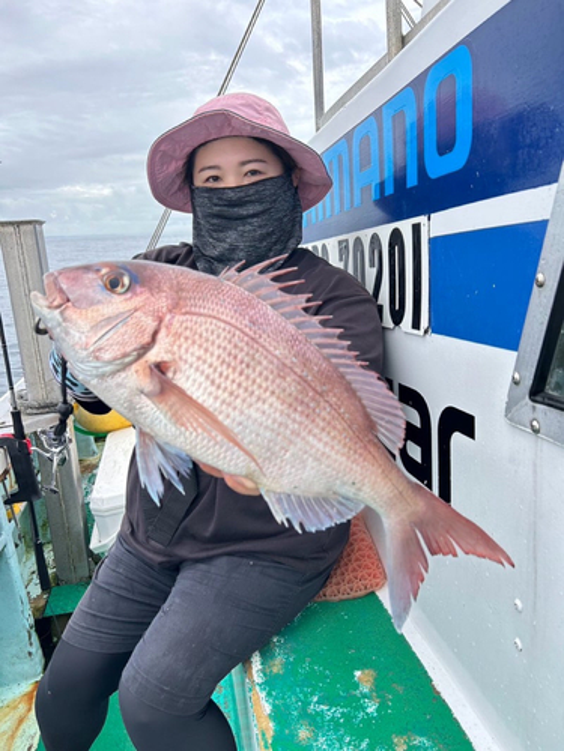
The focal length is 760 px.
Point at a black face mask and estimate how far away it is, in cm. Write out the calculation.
Position in the image: (245, 223)
Edges: (193, 242), (300, 203)
Size in pixels = √((300 − 193)² + (242 − 203)²) = 114 px
Actual size ≈ 20.0 cm
Depth = focal length × actual size ÷ size in pixels = 760 × 20.0 ÷ 114 = 133.3 cm
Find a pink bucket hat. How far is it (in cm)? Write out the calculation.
Position in the image: (223, 126)
Edges: (149, 150), (316, 152)
Size in pixels = √((316 − 149)² + (152 − 150)²) = 167 px
Actual size ≈ 29.1 cm
Depth = focal length × actual size ÷ size in pixels = 760 × 29.1 ÷ 167 = 132.4 cm
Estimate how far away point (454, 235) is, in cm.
114.3
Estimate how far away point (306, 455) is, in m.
0.99
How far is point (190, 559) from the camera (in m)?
1.26
